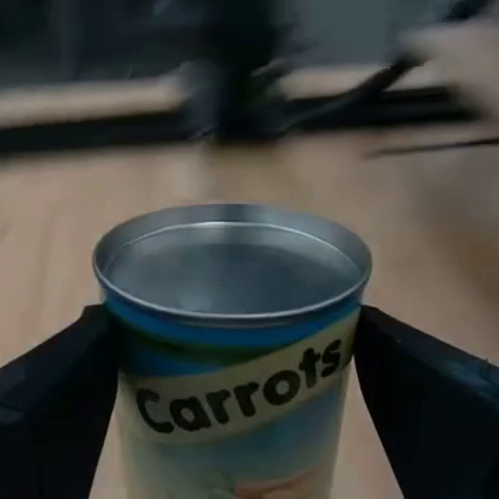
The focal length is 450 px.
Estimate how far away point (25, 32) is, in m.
3.259
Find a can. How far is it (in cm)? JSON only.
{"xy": [230, 345], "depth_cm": 8.6}
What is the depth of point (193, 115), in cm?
59.1
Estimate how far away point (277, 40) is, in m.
0.509
